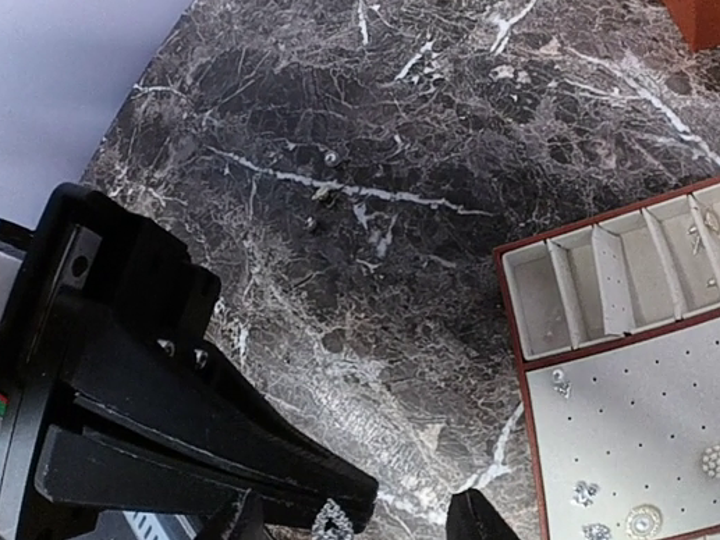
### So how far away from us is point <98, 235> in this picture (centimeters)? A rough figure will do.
roughly 12 centimeters

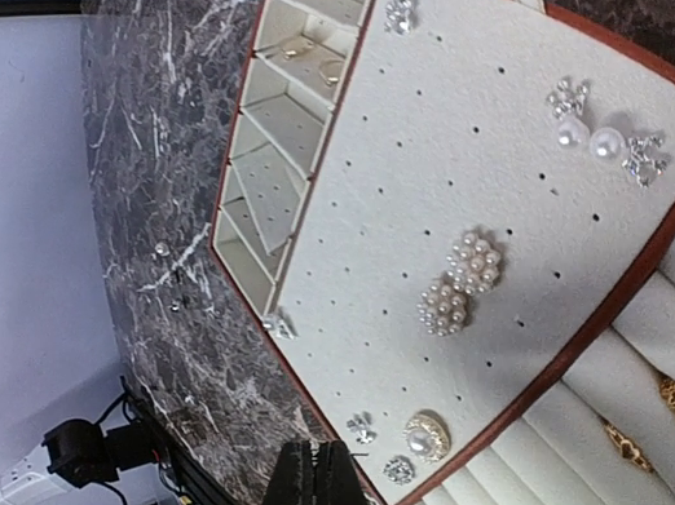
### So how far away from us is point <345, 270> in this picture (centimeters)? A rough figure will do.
roughly 14 centimeters

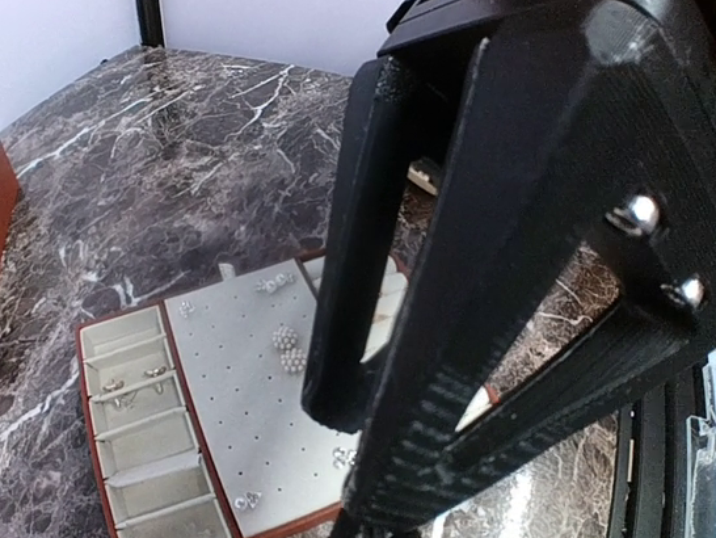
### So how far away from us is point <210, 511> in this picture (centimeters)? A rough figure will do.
roughly 18 centimeters

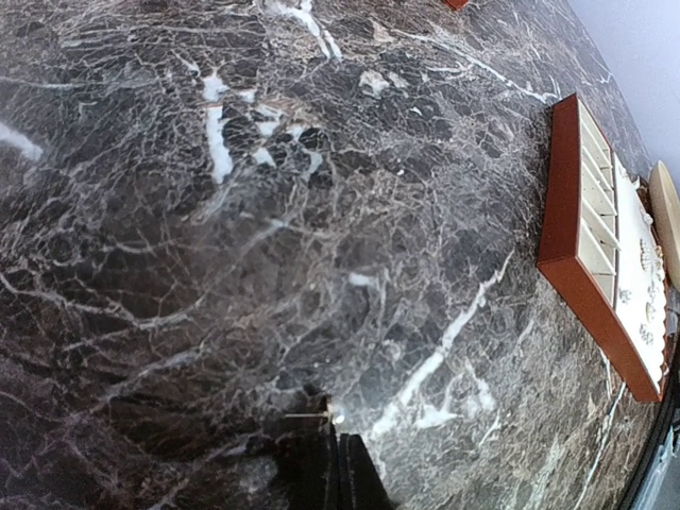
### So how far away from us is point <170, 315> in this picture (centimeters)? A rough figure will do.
roughly 9 centimeters

